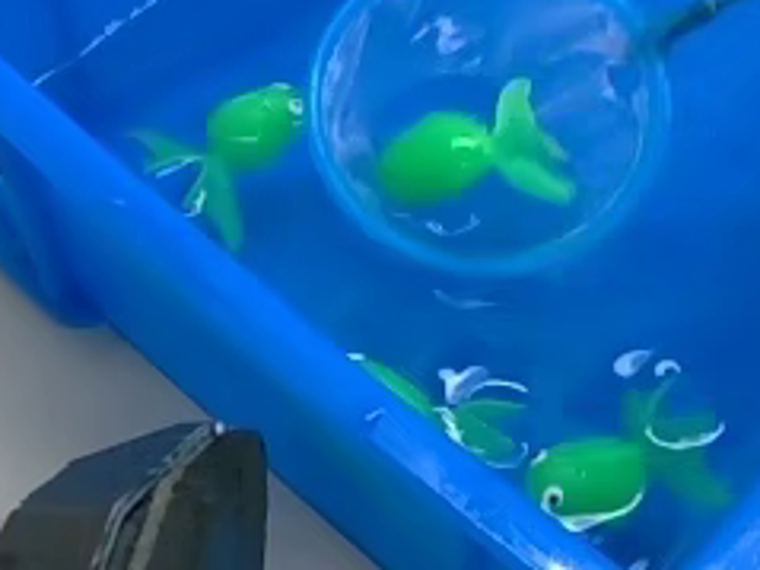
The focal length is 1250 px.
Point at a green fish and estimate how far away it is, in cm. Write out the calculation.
Location: (465, 154)
Edge pixels: (388, 146), (554, 143)
Span in pixels = √((554 − 388)² + (146 − 143)²) = 166 px
Real span ≈ 3.3 cm
Distance = focal length × real span ÷ span in pixels = 1250 × 3.3 ÷ 166 = 24.8 cm
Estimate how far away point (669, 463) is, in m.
0.233
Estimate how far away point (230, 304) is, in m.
0.177
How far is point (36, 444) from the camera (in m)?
0.230
